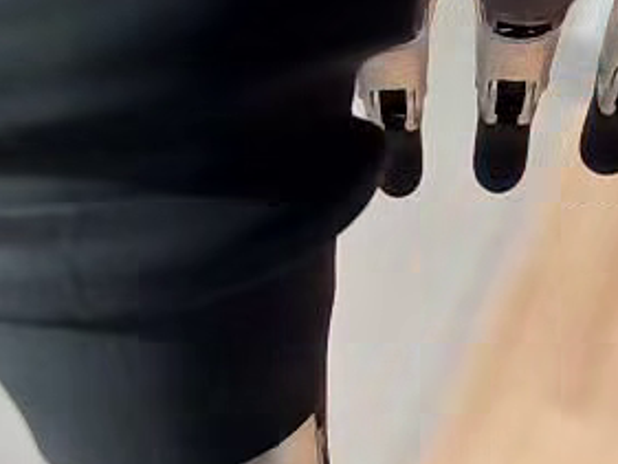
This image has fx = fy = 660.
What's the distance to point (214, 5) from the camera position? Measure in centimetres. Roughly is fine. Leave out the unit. 5
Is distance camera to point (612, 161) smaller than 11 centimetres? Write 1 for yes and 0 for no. 0
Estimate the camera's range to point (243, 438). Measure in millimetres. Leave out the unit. 72
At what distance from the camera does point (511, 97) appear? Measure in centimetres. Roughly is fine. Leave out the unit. 18
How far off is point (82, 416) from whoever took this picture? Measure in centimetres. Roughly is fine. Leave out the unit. 7
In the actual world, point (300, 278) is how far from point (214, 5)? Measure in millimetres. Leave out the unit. 27
